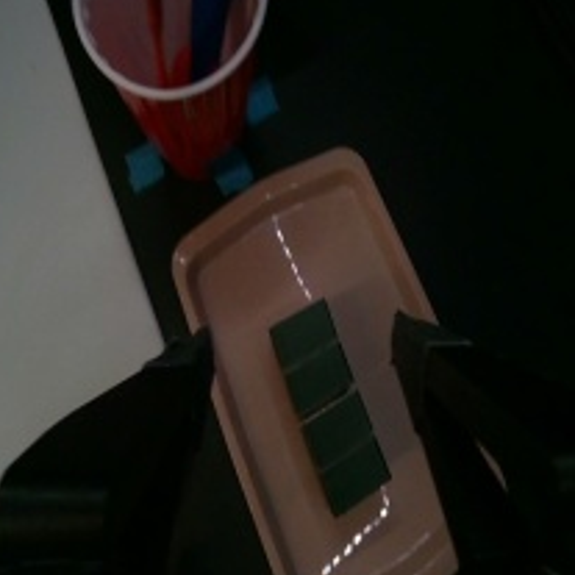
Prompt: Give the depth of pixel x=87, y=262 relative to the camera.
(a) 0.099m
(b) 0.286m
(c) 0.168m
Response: (b) 0.286m

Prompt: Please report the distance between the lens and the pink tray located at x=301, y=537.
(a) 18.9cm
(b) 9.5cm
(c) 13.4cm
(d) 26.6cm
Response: (d) 26.6cm

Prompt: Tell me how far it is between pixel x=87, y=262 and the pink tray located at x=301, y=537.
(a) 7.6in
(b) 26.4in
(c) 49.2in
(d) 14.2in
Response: (a) 7.6in

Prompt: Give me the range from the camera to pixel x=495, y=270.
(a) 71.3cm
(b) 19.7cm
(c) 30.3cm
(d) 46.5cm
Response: (c) 30.3cm

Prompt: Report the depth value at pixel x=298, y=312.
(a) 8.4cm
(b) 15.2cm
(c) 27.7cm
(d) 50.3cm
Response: (c) 27.7cm

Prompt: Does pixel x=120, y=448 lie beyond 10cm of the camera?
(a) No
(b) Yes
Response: (a) No

